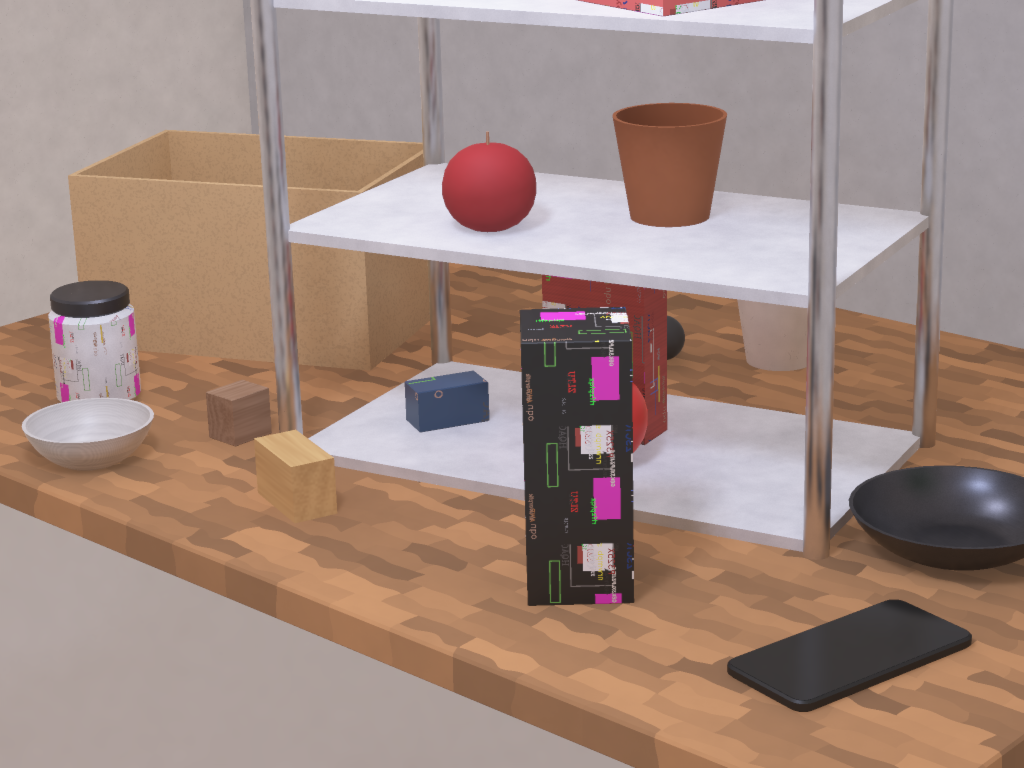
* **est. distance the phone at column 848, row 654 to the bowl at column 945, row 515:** 0.8 ft
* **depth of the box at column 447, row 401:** 5.9 ft
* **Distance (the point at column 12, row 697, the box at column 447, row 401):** 5.7 ft
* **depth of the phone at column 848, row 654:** 4.6 ft
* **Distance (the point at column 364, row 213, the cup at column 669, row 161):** 0.9 ft
